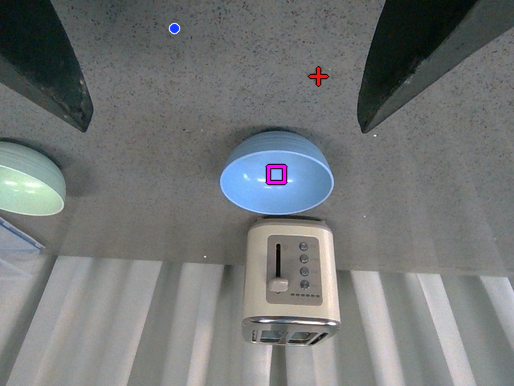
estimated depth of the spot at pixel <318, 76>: 314 millimeters.
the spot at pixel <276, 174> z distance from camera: 441 millimeters.
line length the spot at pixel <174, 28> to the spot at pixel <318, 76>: 140 millimeters.
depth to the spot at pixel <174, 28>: 276 millimeters.
